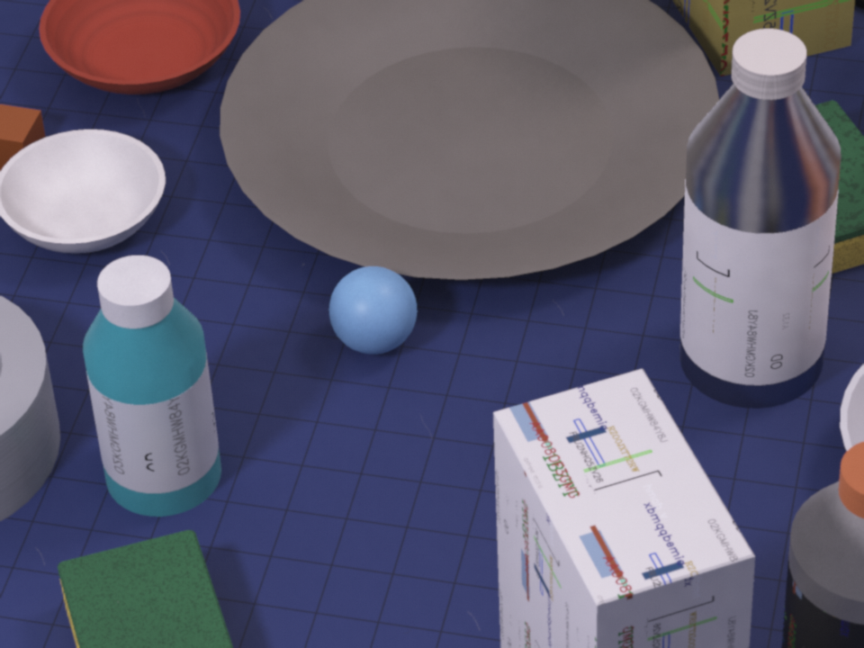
### At what distance from the camera does the bottle at (759,231) appear (meters)?
1.18

### Tell me which of the bowl at (138,40) and the spot at pixel (711,162) is more distant from the lens.
bowl at (138,40)

### Tell me the distance from the viewpoint to the spot at pixel (697,172). (in meters)
1.18

### depth of the ball at (373,310)
(in meters)
1.26

### Report the depth value at the spot at pixel (40,251). (in meters)
1.34

### From where the camera is, is the spot at pixel (845,121) the more distant one compared to the spot at pixel (154,593)?
yes

### Compute the norm of the vector from the spot at pixel (154,593) to the ball at (373,310). (in meters)
0.18

### Depth reading at the spot at pixel (150,53) (meters)?
1.44

